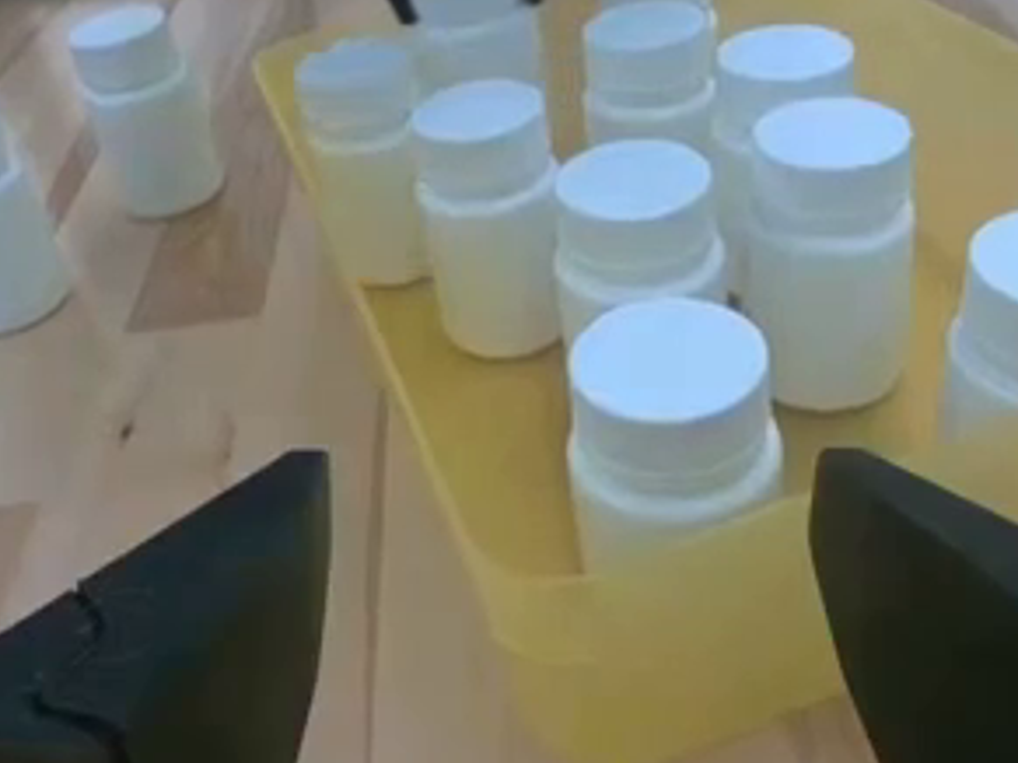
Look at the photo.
**Do you know how wide the bottle at pixel <830, 169> is?**
3.6 cm or so.

**What's the end-to-end length of the bottle at pixel <830, 169>?**
7.6 cm end to end.

**what is distance of the cap at pixel <124, 43> to the camera**
The camera is 39.2 cm from the cap at pixel <124, 43>.

**The bottle at pixel <830, 169> or the yellow basket at pixel <666, 652>, which one's closer?**
Going with the yellow basket.

